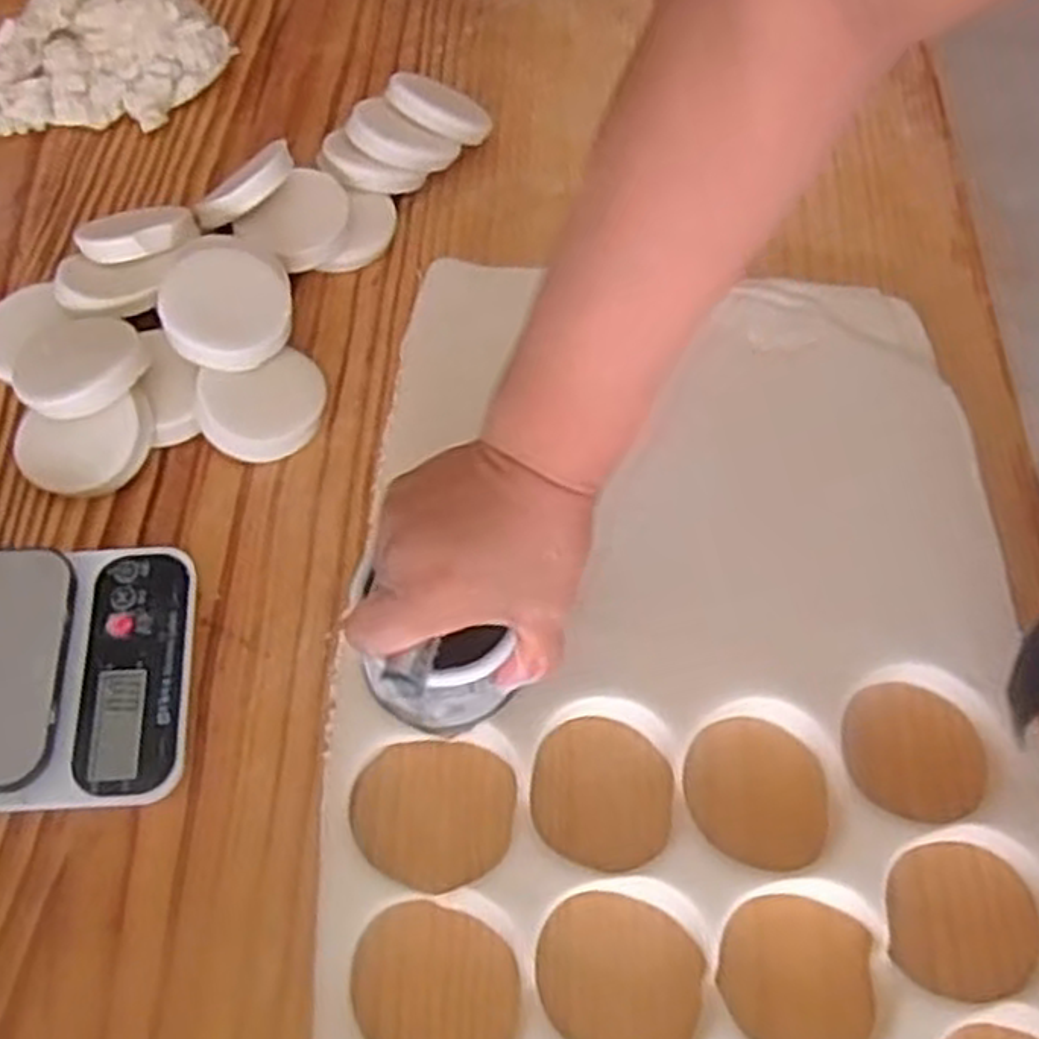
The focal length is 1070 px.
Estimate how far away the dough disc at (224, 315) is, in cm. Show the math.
Edge pixels: (156, 307), (291, 307)
Actual size ≈ 8.1 cm
Apparent size = 291 - 156 = 135 px
Distance from the camera = focal length * actual size / apparent size = 1070 * 8.1 / 135 = 64.2 cm
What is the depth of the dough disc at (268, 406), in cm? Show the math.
Edge pixels: (195, 406), (325, 406)
Actual size ≈ 7.8 cm
Apparent size = 325 - 195 = 130 px
Distance from the camera = focal length * actual size / apparent size = 1070 * 7.8 / 130 = 64.2 cm
